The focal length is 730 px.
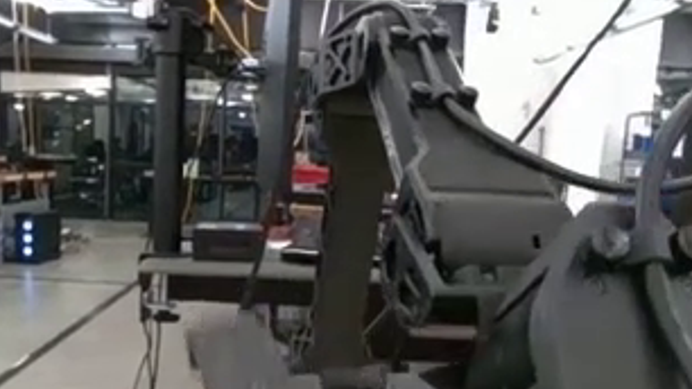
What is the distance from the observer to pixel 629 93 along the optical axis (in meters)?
5.055

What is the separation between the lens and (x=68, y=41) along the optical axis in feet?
17.721

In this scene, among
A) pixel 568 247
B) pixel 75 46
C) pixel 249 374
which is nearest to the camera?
pixel 249 374

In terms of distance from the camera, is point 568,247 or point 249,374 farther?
point 568,247

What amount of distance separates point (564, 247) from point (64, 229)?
590.8 cm

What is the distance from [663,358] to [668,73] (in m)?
5.369

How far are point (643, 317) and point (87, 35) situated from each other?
5725mm

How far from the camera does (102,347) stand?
3.832 metres

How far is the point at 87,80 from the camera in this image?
5.415 m

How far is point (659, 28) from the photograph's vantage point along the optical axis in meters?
5.009

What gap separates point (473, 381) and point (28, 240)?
586.4 cm

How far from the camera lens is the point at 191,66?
1.242 m

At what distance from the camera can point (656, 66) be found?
508.4cm

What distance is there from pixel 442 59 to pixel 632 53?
502.3 cm

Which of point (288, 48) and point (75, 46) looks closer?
point (288, 48)

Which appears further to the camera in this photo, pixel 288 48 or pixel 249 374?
pixel 288 48

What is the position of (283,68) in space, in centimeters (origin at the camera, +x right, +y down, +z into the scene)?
(-10.1, -19.3, 116.7)

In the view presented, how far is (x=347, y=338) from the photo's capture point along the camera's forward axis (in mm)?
611

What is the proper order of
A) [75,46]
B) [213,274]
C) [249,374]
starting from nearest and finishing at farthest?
[249,374], [213,274], [75,46]

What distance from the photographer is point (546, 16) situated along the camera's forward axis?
16.712 ft

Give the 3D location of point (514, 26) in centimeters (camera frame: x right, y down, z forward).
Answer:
(109.9, -110.1, 511.9)

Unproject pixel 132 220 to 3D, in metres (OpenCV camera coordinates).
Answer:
(-1.659, 0.204, 5.547)

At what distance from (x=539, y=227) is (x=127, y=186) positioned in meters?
5.476
